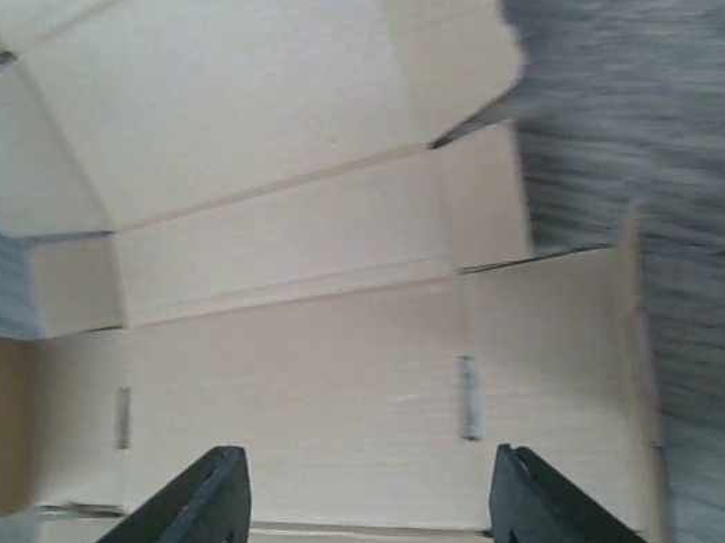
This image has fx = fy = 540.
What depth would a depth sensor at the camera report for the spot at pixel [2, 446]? About 260 millimetres from the camera.
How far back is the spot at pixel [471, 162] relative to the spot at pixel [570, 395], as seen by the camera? 31 millimetres farther.
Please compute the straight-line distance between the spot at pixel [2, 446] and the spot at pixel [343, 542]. 180 millimetres
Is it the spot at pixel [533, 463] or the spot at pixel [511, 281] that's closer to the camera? That would be the spot at pixel [533, 463].
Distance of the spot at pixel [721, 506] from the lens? The camera is 156 millimetres from the spot at pixel [721, 506].
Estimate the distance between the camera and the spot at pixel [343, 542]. Its depth is about 203 millimetres.
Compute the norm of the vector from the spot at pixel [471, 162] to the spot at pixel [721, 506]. Close to 140 millimetres.
